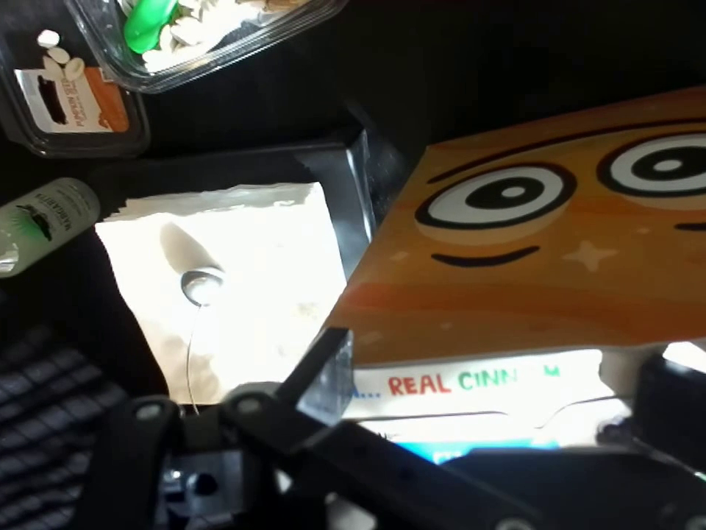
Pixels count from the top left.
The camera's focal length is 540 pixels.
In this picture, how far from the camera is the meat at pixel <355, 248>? Not in frame.
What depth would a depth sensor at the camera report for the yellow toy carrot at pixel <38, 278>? No yellow toy carrot in this image.
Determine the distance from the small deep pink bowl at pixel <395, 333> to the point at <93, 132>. No small deep pink bowl in this image.
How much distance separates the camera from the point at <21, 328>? 0.605 metres.
